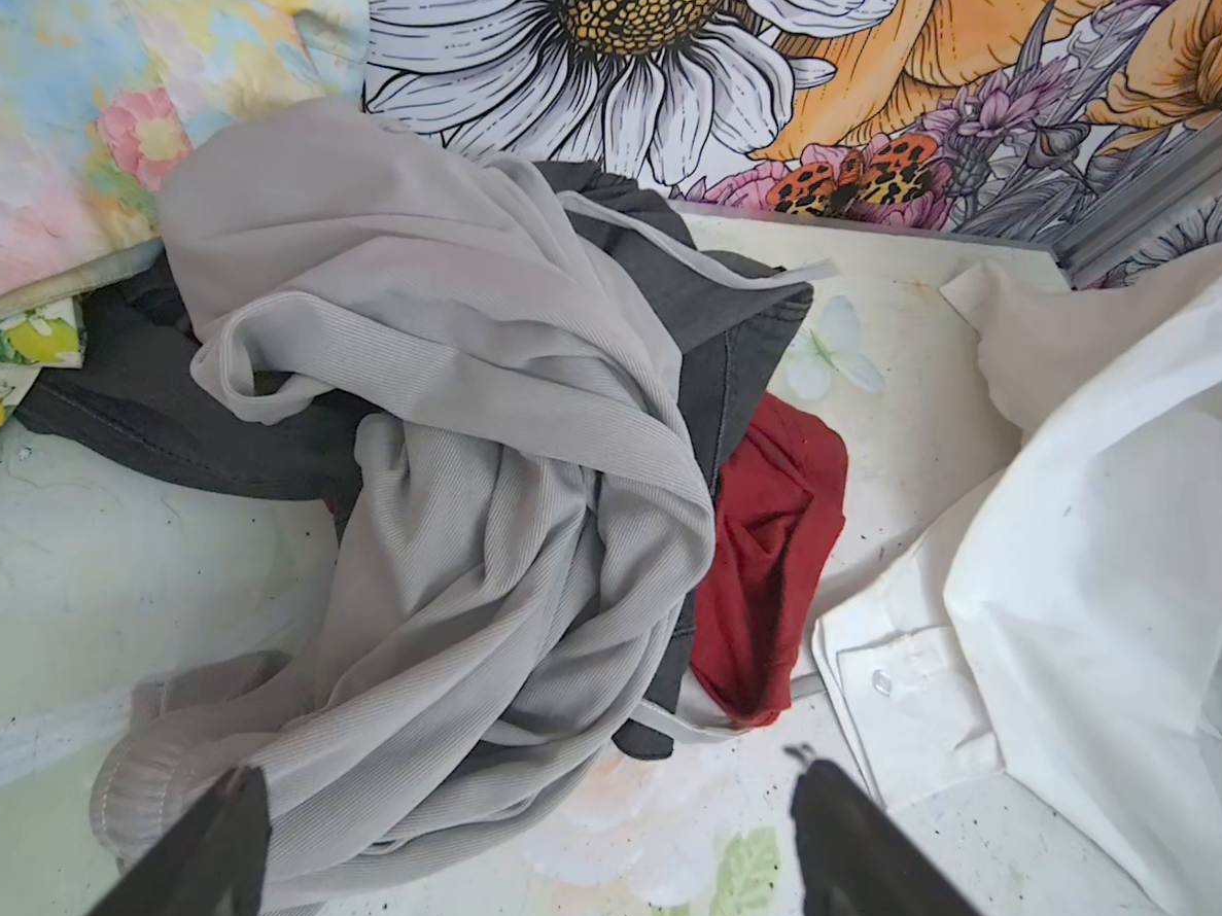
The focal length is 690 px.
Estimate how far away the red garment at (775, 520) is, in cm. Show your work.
True size: about 16.5 cm
Edge pixels: (720, 706), (808, 414)
Apparent size = sqrt((808 - 720)^2 + (706 - 414)^2) = 305 px
Depth = focal length * true size / apparent size = 690 * 16.5 / 305 = 37.3 cm
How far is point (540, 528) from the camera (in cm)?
22.0
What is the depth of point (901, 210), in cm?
62.6
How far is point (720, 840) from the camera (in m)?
0.324
